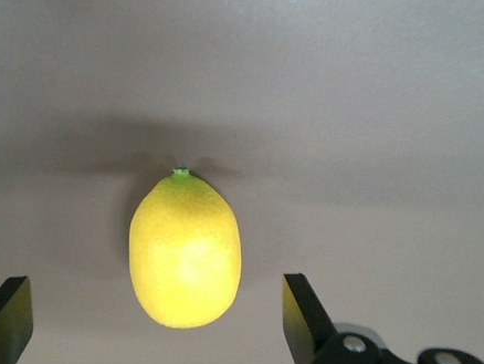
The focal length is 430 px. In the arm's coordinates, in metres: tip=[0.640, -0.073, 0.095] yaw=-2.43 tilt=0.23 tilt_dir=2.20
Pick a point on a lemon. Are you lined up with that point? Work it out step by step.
Lemon: at (186, 249)
Going straight down, the gripper lands at: (164, 217)
Error right in the picture ≈ 0.010 m
Error up in the picture ≈ -0.011 m
Picture right, in the arm's axes = (cos(yaw), sin(yaw)) = (cos(-2.43), sin(-2.43)) = (-0.757, -0.653)
Picture up, in the arm's axes = (-sin(yaw), cos(yaw)) = (0.653, -0.757)
Move = error right × picture right + error up × picture up = 0.010 × (-0.757, -0.653) + (-0.011) × (0.653, -0.757) = (-0.015, 0.002) m
Target = tip + move = (0.640, -0.073) + (-0.015, 0.002) = (0.625, -0.071) m
Distance to move = √((-0.015)² + 0.002²) = 0.015 m
Lined up (within 0.02 m)? 0.015 < 0.02, so yes
